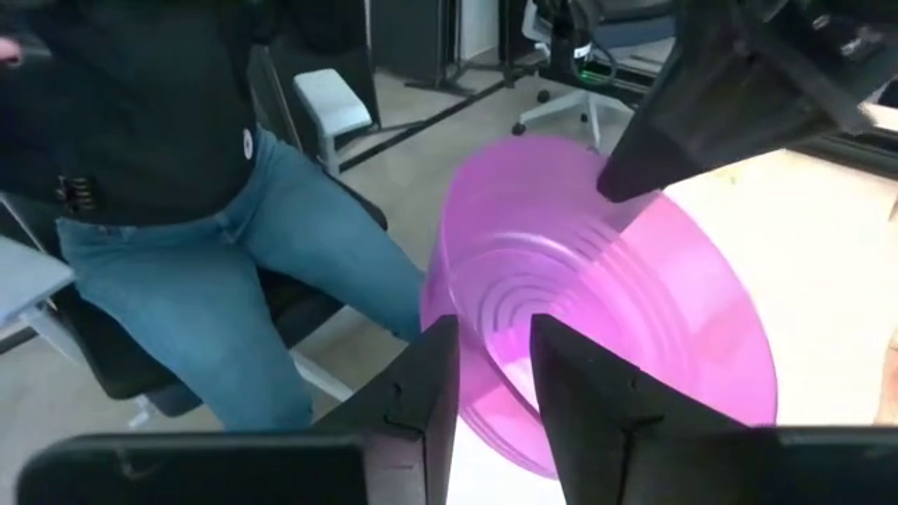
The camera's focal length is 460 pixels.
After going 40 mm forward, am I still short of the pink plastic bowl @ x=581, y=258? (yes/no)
Yes

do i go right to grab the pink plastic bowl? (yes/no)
Yes

